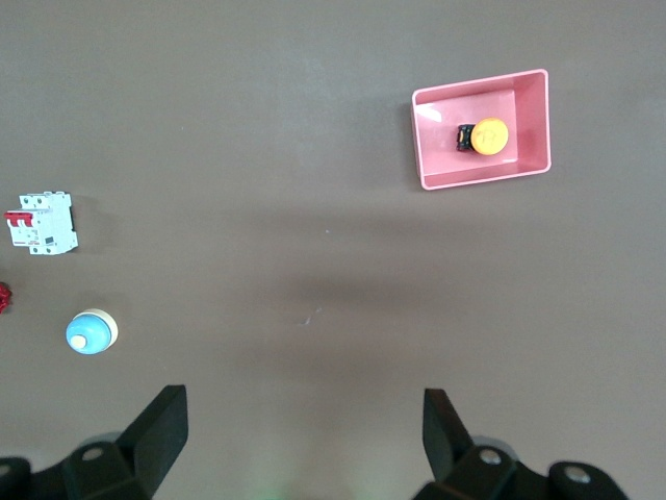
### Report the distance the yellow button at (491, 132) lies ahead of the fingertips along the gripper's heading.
The yellow button at (491, 132): 11.2 in.

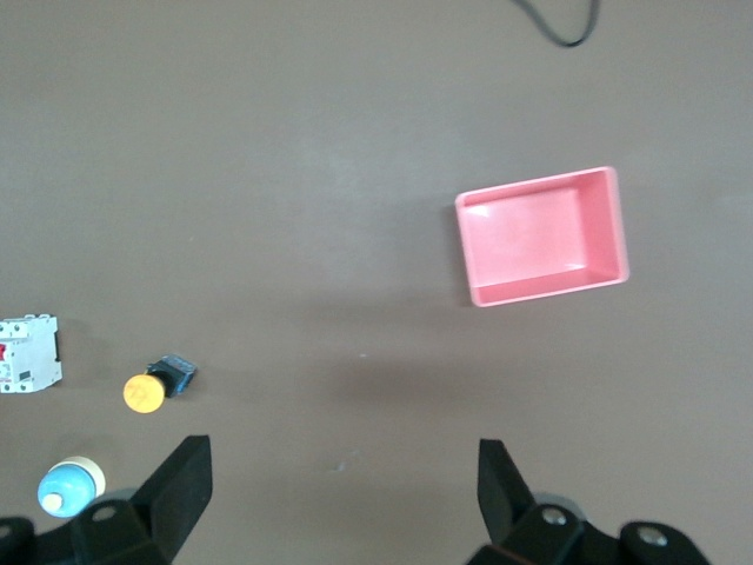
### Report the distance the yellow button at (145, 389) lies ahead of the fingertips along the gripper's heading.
The yellow button at (145, 389): 10.8 in.

